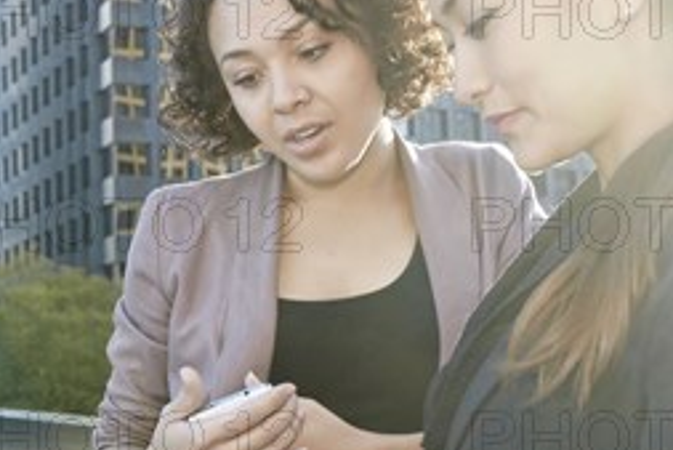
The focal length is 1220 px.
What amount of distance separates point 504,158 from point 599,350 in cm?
92

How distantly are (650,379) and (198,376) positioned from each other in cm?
77

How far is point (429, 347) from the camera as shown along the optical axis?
1.85 m

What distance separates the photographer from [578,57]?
1227mm

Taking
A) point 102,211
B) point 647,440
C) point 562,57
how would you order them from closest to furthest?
point 647,440 < point 562,57 < point 102,211

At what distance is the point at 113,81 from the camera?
59.6 meters

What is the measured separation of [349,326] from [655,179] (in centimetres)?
78

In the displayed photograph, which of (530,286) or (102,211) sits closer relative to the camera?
(530,286)

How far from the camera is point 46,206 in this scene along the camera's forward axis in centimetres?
6617

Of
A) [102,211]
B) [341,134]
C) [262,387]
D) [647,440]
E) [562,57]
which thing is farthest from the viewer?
[102,211]

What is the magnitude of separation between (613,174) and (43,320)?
148 feet

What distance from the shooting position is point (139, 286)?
1890 millimetres

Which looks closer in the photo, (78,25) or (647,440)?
(647,440)

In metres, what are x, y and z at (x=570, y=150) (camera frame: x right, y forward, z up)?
(0.23, 1.23, 0.07)

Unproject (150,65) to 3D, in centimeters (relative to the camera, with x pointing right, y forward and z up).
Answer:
(-916, 5973, 784)

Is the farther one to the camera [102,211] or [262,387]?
[102,211]

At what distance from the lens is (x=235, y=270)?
6.11 ft

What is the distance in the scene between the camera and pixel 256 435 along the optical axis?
1.60 metres

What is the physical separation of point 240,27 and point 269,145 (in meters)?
0.19

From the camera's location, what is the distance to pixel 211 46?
82.9 inches

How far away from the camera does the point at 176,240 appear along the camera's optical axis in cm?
191

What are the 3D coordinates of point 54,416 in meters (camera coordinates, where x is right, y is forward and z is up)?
(-0.63, 2.66, -0.43)

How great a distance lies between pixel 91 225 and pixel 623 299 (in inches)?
2370
